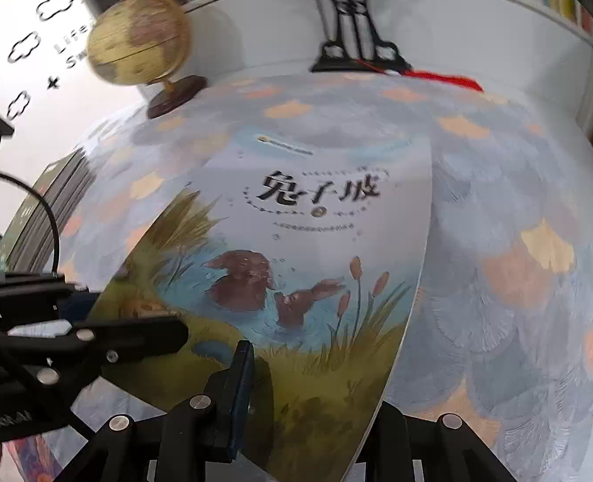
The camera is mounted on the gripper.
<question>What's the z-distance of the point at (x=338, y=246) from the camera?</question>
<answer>5.4 in</answer>
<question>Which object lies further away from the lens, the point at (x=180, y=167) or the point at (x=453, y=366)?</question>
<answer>the point at (x=180, y=167)</answer>
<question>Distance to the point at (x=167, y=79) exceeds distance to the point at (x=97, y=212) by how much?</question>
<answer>5.0 in</answer>
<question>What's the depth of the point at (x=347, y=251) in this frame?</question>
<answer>5.3 in</answer>
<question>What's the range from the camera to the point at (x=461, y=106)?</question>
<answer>9.7 in</answer>
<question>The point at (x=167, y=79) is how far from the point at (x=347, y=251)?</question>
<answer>19.5 in</answer>
